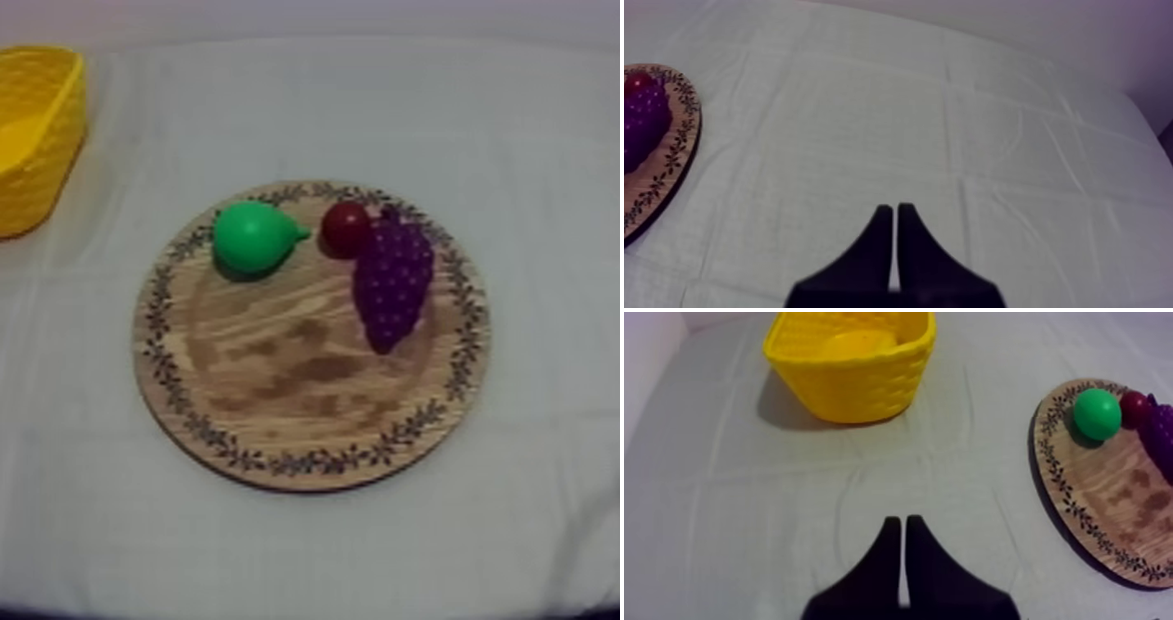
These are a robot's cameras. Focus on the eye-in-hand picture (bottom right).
Compare the depth of the smooth yellow banana at column 859, row 346 and the basket at column 853, row 374. Which is farther? Looks like the smooth yellow banana.
Give me the range from the camera to the board at column 1114, row 504. Roughly 318 millimetres.
does the pear at column 1096, row 412 exceed 800 millimetres in distance from the camera No.
Find the distance between the spot at column 892, row 438 and the camera. I'd estimate 388 millimetres.
